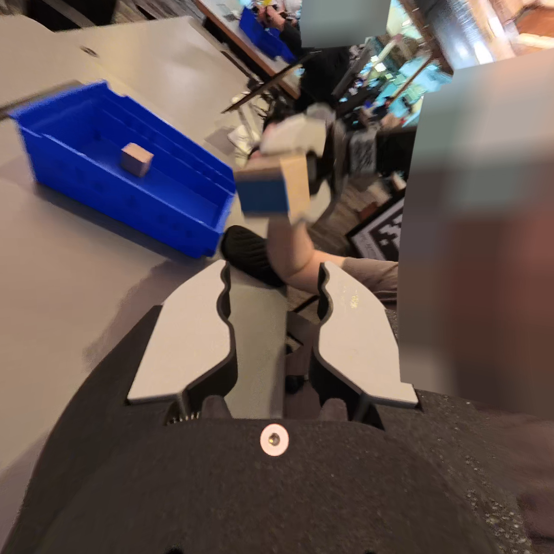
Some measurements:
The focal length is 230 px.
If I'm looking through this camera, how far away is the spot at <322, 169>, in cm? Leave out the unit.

24.1

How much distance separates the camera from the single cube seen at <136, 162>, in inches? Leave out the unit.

17.7

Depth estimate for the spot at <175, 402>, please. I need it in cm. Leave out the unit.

6.1

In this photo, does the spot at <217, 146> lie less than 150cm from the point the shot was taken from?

yes

